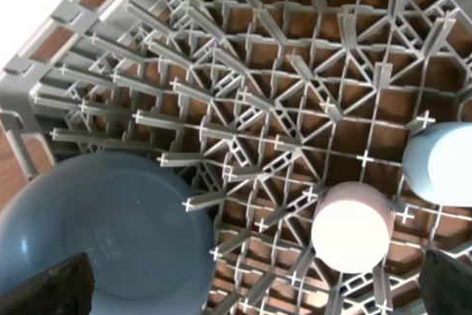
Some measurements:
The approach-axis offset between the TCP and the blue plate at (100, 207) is 15.3 cm.
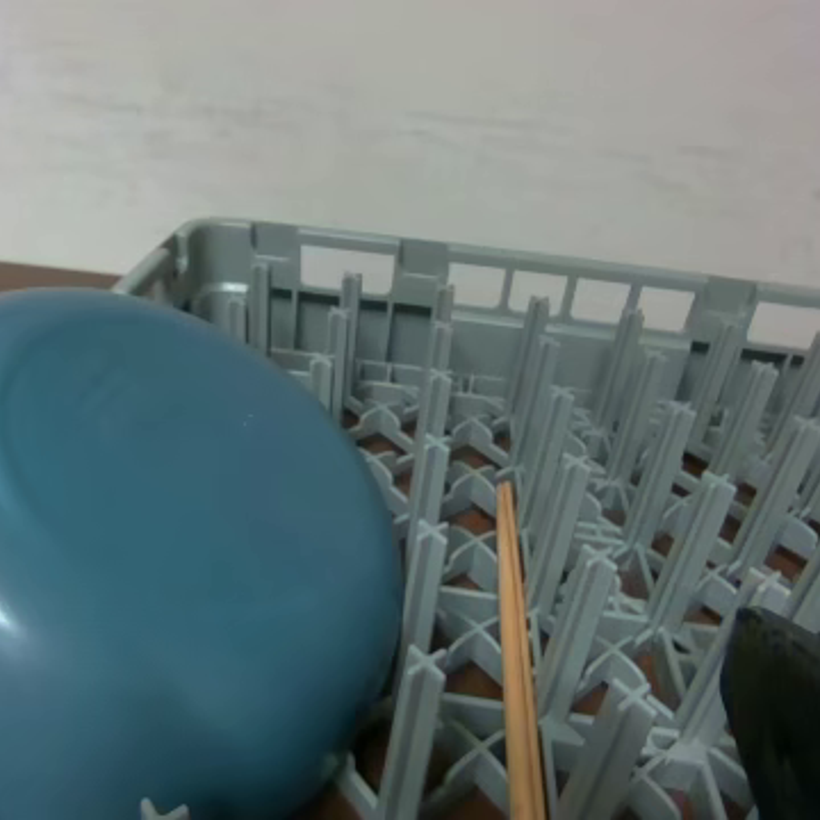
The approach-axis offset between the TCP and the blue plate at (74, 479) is 9.6 cm.
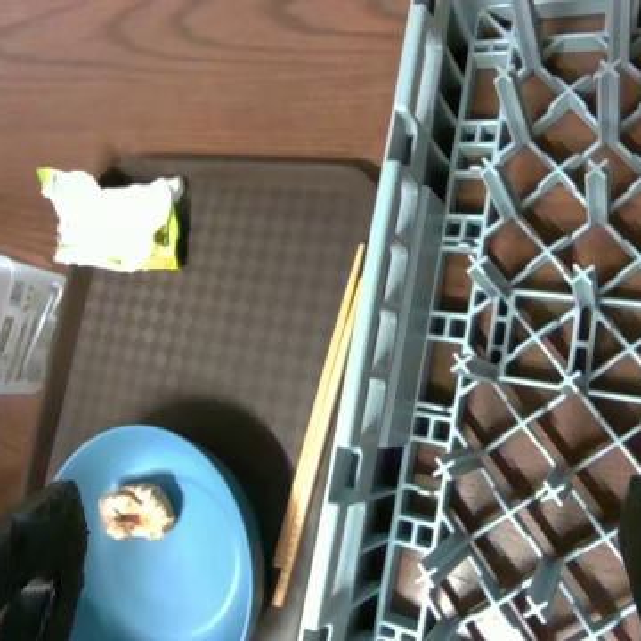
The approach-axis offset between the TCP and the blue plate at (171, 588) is 24.4 cm.
